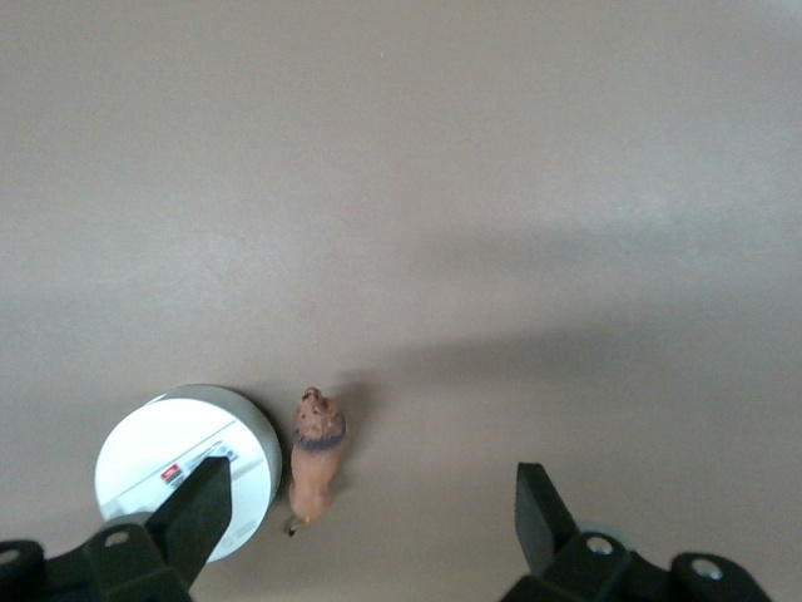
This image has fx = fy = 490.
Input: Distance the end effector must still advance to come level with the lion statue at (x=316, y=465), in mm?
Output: That'd be 132 millimetres.
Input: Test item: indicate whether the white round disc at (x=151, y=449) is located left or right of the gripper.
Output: Left.
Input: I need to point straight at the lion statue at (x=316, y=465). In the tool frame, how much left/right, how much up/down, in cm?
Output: The gripper should go 4.5 centimetres left and 4.8 centimetres down.
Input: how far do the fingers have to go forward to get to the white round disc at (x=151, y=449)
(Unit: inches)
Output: 6.0 inches.
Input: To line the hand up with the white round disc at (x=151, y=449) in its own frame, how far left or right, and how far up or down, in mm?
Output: Shift 159 millimetres left and 46 millimetres down.
